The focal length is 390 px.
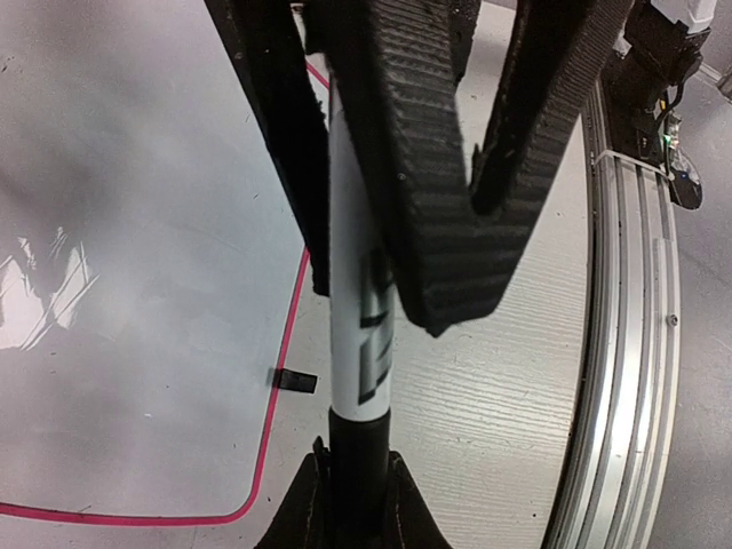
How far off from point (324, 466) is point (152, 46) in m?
0.231

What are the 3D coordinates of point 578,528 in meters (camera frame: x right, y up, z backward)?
(0.174, -0.205, -0.223)

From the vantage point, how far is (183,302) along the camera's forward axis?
0.202 metres

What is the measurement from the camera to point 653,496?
22.3 cm

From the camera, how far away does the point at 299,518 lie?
0.063 meters

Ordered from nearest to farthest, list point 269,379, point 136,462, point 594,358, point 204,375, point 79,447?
point 79,447
point 136,462
point 204,375
point 269,379
point 594,358

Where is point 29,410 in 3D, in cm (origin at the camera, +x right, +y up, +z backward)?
(-14.9, -6.5, -12.5)

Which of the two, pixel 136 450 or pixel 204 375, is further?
pixel 204 375

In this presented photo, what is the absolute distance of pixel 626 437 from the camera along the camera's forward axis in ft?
0.805

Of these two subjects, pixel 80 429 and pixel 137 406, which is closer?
pixel 80 429

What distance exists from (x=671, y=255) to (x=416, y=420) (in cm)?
29.7

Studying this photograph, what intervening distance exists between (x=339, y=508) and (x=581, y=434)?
0.901ft

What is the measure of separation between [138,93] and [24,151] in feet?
0.239

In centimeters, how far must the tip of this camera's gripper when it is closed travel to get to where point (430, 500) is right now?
20.0

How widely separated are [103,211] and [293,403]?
18.4 cm

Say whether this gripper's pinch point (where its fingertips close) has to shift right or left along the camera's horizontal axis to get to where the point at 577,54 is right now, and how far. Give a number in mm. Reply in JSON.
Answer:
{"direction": "right", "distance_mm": 30}

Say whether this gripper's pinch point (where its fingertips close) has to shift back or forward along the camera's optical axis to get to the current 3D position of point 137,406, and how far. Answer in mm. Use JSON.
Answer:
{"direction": "forward", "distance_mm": 79}

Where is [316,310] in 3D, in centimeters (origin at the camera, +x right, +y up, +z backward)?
(-3.1, -3.3, -29.7)

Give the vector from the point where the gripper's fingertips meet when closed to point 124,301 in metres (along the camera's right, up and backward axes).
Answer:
(-0.117, 0.035, -0.079)

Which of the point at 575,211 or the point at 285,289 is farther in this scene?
the point at 575,211

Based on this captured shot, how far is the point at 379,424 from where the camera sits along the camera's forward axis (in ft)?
0.205

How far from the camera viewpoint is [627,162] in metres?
0.337

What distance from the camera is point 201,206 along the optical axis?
0.215 m

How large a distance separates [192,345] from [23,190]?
0.405ft

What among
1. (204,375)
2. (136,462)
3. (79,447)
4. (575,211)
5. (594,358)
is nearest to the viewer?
(79,447)

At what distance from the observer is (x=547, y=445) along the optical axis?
0.258 metres

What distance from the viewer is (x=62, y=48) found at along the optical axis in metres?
0.138
